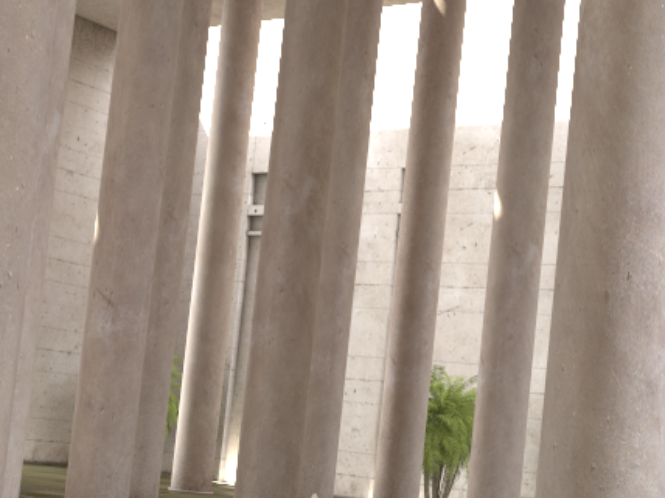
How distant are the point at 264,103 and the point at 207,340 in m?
8.44

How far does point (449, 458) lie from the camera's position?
86.0ft

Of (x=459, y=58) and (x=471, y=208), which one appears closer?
(x=459, y=58)

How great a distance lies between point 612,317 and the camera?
8.54m

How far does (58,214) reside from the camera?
3183 cm

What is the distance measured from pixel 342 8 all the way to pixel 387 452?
349 inches

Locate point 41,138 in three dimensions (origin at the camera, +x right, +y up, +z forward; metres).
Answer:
(-1.85, 0.70, 8.72)

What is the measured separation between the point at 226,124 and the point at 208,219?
1.89 metres

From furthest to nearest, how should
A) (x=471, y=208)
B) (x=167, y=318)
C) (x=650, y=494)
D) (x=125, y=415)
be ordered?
1. (x=471, y=208)
2. (x=167, y=318)
3. (x=125, y=415)
4. (x=650, y=494)

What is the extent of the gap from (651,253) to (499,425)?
12.4m

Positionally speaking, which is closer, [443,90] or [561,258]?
[561,258]

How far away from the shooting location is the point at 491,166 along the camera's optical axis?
29356mm

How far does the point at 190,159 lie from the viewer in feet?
69.8

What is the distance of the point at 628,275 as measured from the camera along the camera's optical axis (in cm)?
856

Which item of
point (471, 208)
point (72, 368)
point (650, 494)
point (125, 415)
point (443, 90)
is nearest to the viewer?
point (650, 494)

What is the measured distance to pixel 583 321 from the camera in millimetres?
8608

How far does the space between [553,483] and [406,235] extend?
51.5ft

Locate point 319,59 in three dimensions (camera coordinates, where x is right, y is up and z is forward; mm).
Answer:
(-174, 2368, 17464)

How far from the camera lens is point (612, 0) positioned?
8876mm

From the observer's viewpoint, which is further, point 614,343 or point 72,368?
point 72,368

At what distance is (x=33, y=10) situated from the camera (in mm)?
8597

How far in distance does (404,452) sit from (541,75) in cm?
677

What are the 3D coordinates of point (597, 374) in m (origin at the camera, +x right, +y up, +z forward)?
(1.62, -0.77, 8.51)
